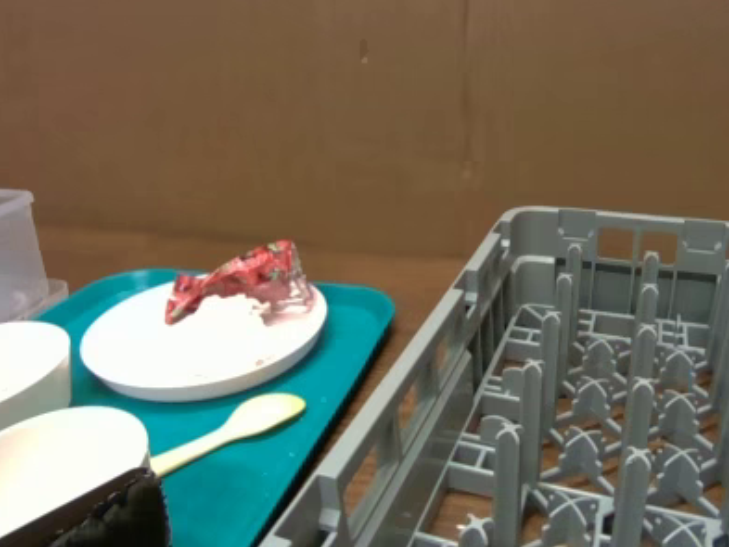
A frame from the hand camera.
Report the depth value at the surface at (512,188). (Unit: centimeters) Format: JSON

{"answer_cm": 59.0}

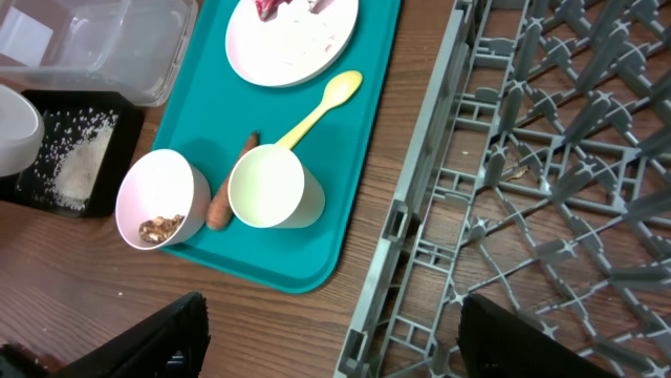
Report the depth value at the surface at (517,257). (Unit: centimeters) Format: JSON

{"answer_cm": 29.3}

